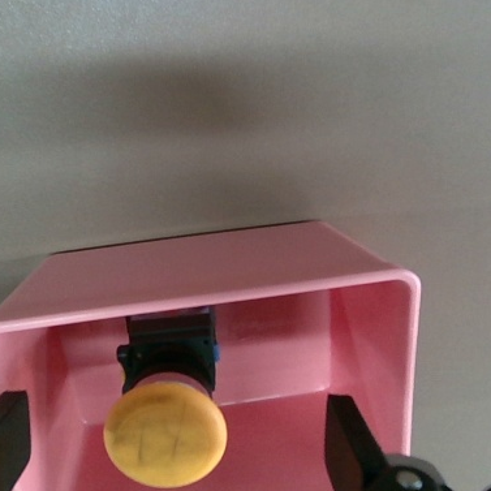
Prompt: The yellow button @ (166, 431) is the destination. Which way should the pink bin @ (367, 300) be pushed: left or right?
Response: Left

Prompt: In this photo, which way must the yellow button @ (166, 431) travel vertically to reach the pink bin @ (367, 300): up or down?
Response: Up

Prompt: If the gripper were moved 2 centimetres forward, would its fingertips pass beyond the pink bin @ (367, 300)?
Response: No

